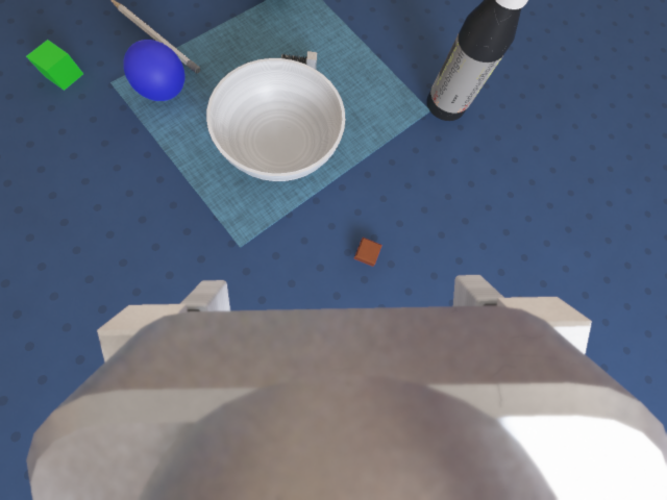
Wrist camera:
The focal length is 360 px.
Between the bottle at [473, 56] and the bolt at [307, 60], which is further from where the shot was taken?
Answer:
The bolt
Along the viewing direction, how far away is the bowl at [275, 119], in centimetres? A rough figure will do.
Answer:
39 cm
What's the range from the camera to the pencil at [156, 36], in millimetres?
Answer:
403 mm
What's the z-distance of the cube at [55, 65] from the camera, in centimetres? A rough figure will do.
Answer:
36 cm
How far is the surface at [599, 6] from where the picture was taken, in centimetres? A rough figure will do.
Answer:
49 cm
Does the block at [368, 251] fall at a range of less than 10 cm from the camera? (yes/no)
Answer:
No
